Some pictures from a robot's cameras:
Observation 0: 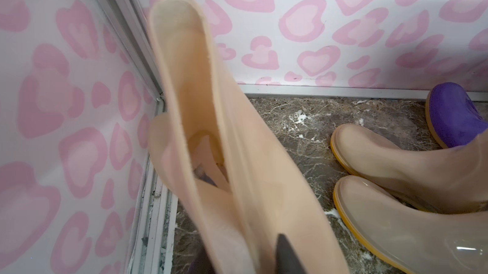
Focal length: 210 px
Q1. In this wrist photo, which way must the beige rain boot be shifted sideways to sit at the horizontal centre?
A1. left

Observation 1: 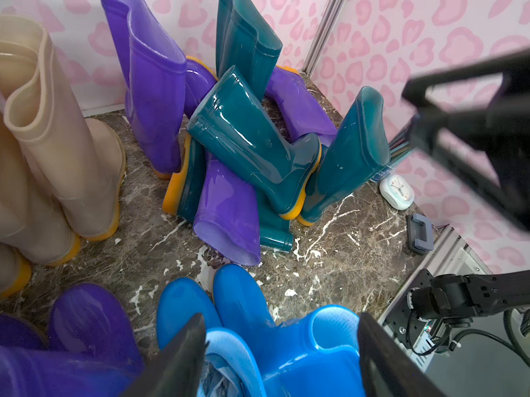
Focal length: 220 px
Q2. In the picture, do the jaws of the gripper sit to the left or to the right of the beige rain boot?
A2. right

